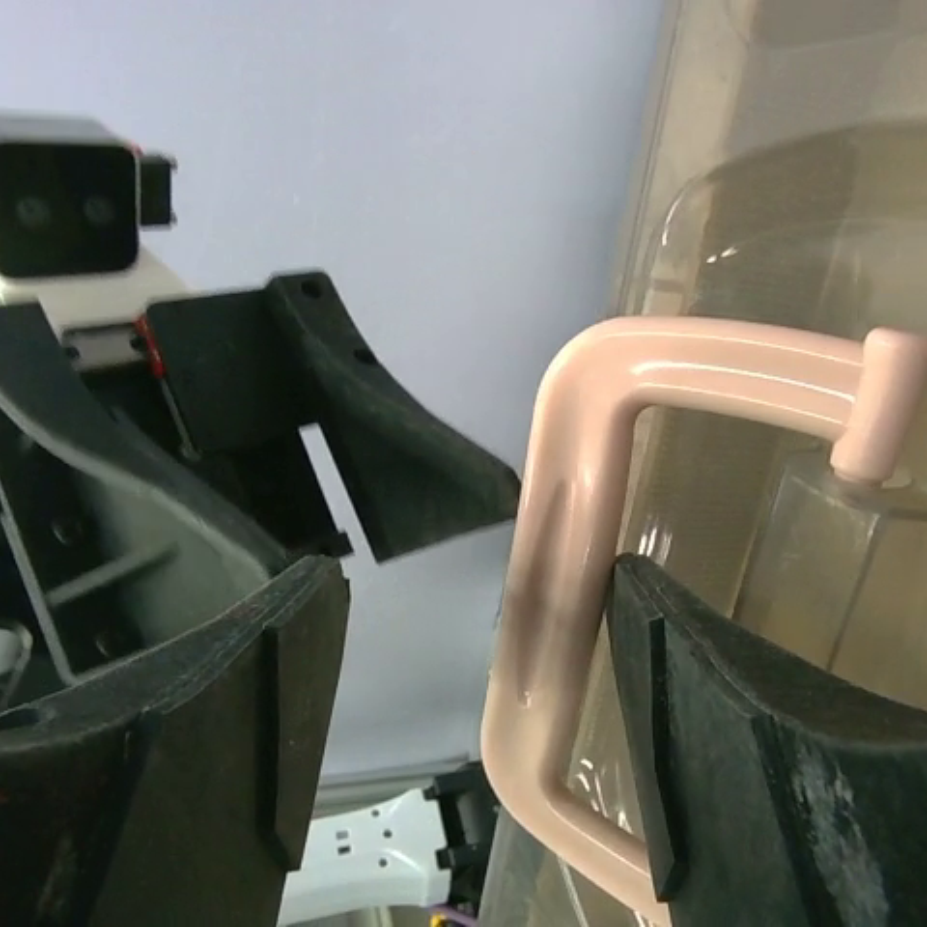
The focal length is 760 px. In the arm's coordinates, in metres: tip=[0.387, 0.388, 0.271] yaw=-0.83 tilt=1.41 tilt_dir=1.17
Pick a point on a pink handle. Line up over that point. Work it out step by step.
Pink handle: at (839, 391)
Spot straight below the gripper: (530, 569)
Error right in the picture ~ 0.056 m
Error up in the picture ~ 0.022 m
Picture right, in the arm's axes = (cos(yaw), sin(yaw)) = (cos(-0.83), sin(-0.83)) = (0.675, -0.738)
Picture up, in the arm's axes = (-sin(yaw), cos(yaw)) = (0.738, 0.675)
Move = error right * picture right + error up * picture up = 0.056 * (0.675, -0.738) + 0.022 * (0.738, 0.675) = (0.054, -0.026) m
Goal = tip + move = (0.387, 0.388) + (0.054, -0.026) = (0.441, 0.362) m
Distance to move = sqrt(0.054**2 + (-0.026)**2) = 0.060 m
Lined up to begin with (within 0.02 m)? 0.060 >= 0.02, so no
